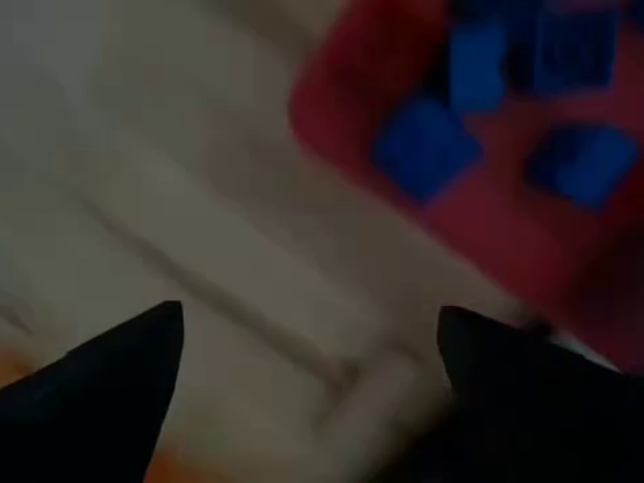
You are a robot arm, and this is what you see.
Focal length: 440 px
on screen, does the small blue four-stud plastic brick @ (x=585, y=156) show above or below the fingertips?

above

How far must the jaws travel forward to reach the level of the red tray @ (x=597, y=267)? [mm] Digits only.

112

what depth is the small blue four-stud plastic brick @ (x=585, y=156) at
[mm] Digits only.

187

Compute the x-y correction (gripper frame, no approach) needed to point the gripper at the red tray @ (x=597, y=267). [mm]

159 to the right / 36 down

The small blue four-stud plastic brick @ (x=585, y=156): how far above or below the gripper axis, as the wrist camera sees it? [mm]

25 up

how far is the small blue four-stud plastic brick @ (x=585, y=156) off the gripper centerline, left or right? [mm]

124 to the right

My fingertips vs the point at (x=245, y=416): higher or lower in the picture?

higher

